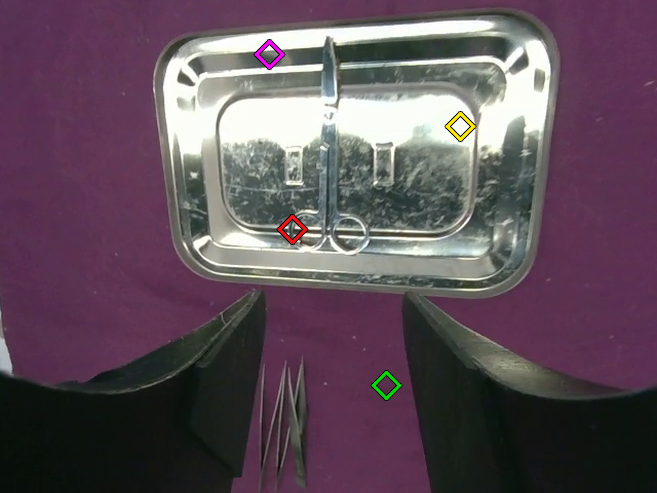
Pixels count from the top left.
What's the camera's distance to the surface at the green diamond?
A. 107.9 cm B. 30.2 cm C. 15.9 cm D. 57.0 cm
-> B
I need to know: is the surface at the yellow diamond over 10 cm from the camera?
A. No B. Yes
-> B
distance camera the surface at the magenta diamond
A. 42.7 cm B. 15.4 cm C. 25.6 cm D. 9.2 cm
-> C
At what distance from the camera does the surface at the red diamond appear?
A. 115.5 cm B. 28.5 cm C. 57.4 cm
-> B
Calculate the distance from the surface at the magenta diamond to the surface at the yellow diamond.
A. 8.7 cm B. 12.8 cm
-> B
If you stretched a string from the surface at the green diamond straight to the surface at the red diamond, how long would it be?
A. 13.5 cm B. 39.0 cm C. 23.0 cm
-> A
